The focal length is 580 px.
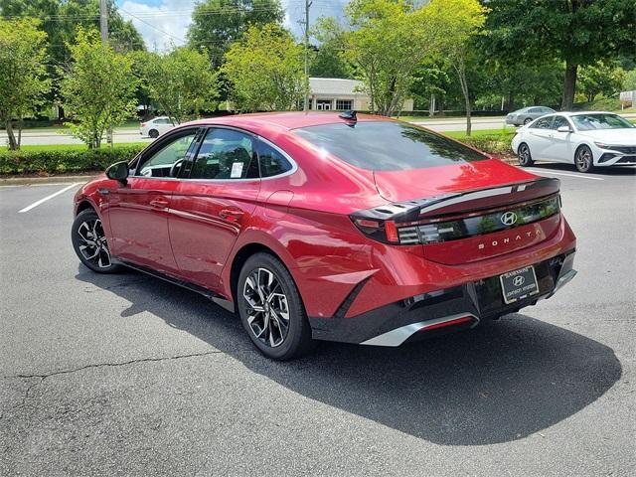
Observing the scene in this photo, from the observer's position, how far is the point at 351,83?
202ft

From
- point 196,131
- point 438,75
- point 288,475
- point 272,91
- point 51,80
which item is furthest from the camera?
point 438,75

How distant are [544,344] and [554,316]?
2.01 feet

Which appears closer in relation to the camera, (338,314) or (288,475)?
(288,475)

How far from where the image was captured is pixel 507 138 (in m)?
18.2

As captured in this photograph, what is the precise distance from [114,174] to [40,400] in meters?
2.34

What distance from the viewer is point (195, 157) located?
14.9 feet

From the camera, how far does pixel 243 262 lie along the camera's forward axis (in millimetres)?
3986

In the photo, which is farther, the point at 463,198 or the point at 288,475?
the point at 463,198

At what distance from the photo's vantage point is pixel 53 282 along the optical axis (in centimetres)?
567

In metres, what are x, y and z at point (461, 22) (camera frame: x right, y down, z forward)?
(4.58, -6.89, 18.55)

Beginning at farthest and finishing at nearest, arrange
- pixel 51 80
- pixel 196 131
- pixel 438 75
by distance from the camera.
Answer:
1. pixel 438 75
2. pixel 51 80
3. pixel 196 131

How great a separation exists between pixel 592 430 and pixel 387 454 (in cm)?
106

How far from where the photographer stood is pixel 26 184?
13570 millimetres

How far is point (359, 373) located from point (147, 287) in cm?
265

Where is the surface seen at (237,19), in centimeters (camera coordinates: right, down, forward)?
(-1009, -2730, 7244)

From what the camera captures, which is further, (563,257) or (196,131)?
(196,131)

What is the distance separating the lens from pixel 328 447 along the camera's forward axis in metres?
2.82

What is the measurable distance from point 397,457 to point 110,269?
4.04 metres

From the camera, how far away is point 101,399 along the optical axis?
131 inches

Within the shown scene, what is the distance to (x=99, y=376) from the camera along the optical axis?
3629mm

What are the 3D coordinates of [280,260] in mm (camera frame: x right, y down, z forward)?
(-232, 139, 3625)

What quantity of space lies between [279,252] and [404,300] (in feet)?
2.88
